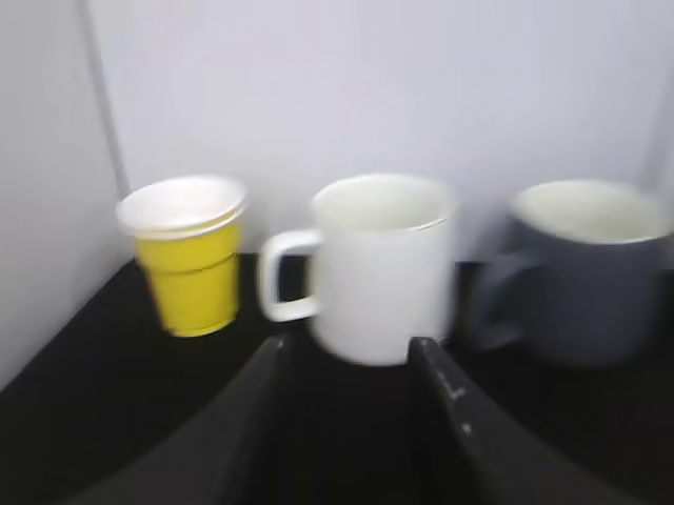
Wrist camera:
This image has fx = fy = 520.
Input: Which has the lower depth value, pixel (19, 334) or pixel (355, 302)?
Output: Pixel (355, 302), it seems.
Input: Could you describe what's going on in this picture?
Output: Three cups stand in a row on a black surface in front of a pale wall. From left to right there is a yellow cup with a white rim, a white mug and a dark grey mug with a light interior. Two dark gripper fingers reach in from the bottom.
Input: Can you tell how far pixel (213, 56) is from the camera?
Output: I'd say 18.0 inches.
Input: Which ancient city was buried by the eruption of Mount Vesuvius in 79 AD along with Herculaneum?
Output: Pompeii was buried along with Herculaneum.
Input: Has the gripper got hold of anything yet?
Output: No, it appears to be empty.
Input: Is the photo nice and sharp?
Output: No, it's rather blurry, especially toward the right side.
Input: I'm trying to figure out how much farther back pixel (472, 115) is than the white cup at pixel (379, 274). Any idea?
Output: By about 4.3 inches.
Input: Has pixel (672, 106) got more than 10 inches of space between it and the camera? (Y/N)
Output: Y.
